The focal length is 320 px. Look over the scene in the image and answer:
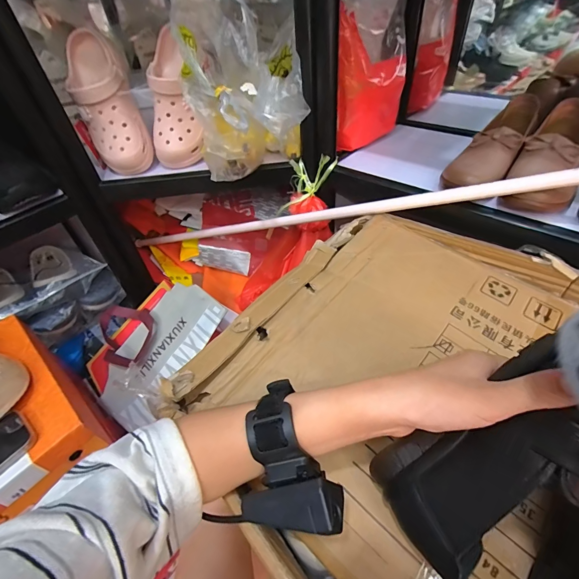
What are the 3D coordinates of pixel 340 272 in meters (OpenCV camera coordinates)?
(0.070, -0.024, 0.440)

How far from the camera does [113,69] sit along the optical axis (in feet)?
1.933

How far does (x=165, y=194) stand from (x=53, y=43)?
578 millimetres

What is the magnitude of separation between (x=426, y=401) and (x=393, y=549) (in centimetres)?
15.1

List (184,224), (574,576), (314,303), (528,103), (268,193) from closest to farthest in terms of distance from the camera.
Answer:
(574,576), (314,303), (528,103), (268,193), (184,224)

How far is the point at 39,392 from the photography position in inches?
18.78

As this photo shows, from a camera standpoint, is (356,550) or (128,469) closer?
(128,469)

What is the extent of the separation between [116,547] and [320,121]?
58.3cm

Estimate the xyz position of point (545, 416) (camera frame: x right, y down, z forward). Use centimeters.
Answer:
(14.9, 7.4, 18.5)

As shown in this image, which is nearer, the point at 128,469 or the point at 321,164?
the point at 128,469

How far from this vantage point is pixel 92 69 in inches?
23.98

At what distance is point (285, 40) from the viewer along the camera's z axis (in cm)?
55.3

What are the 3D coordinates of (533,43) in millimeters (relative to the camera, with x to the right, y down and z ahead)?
(1377, -1391, 1799)

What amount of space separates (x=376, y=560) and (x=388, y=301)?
25.9 cm

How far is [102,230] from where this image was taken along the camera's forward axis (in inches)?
26.83

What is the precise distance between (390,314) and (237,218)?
47.7 centimetres

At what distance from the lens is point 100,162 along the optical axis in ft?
2.134

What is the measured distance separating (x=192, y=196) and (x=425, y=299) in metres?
0.660

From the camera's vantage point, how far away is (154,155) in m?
0.640

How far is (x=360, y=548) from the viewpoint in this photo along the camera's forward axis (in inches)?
10.33

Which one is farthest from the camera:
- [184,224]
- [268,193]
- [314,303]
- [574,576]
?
[184,224]

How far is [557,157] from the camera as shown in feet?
1.418

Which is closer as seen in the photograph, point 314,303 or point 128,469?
point 128,469
